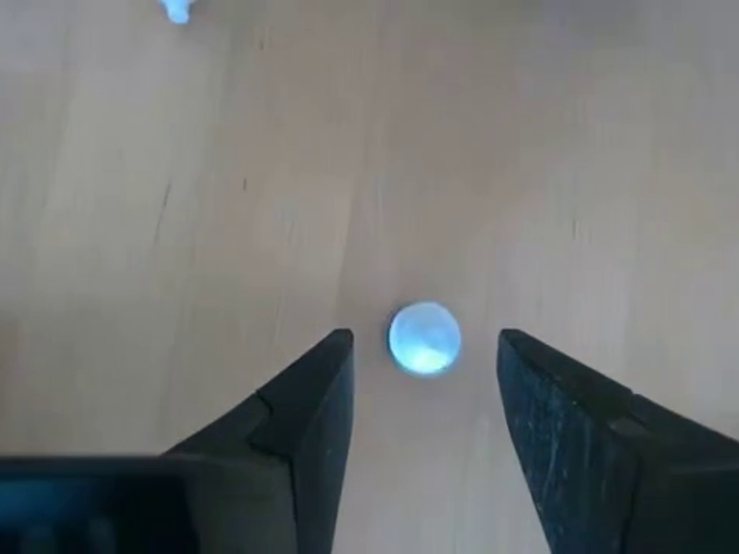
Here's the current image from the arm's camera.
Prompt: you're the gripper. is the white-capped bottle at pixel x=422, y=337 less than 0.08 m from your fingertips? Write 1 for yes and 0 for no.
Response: 1

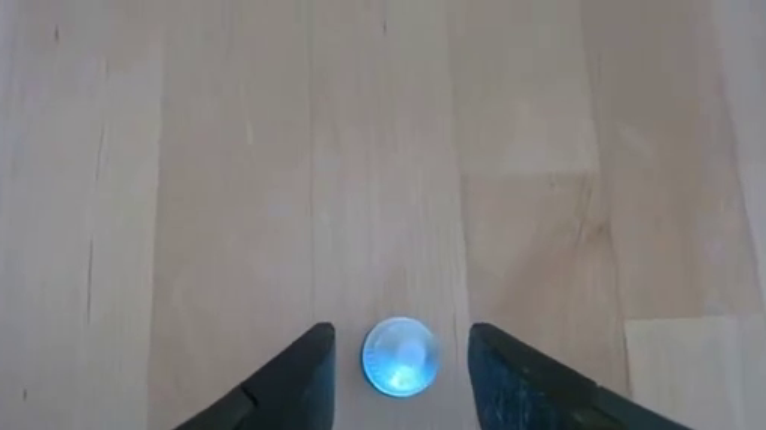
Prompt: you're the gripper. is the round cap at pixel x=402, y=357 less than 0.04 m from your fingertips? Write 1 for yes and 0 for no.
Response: 1

